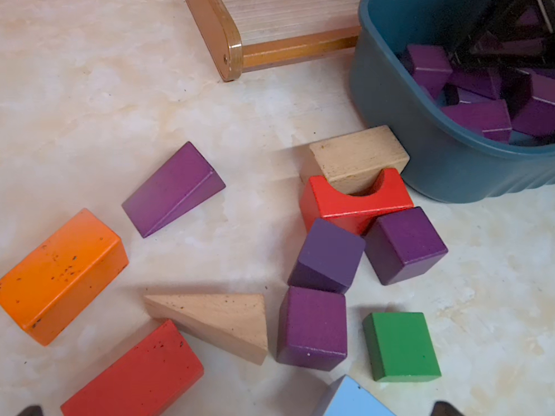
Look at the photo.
[request] Width across the purple brick @ [185, 181], please.
[reply] 3.2cm
[request] I need the width of the green cube.
[reply] 3.2cm
[request] What's the spatial distance between the green cube @ [397, 333] and the purple brick @ [185, 181]?
[reply] 14.2cm
